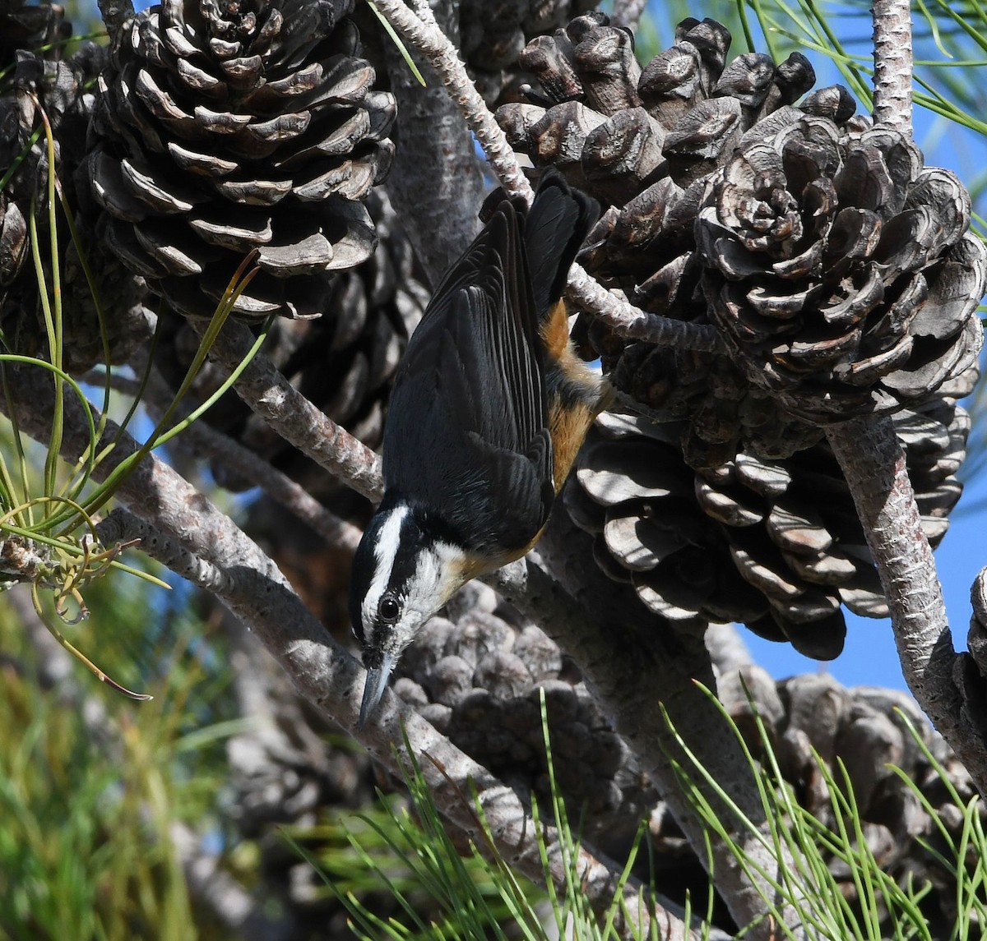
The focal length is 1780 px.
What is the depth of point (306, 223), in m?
0.256
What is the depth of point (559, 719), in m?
0.309
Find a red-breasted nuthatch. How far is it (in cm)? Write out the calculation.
Pixel: (475, 425)
Endpoints: (361, 725), (563, 181)
Size in pixels = √((563 − 361)² + (725 − 181)²) = 580 px
Actual size ≈ 11.0 cm
Depth = focal length × actual size ÷ size in pixels = 1780 × 11.0 ÷ 580 = 33.8 cm
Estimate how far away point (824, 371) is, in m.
0.236
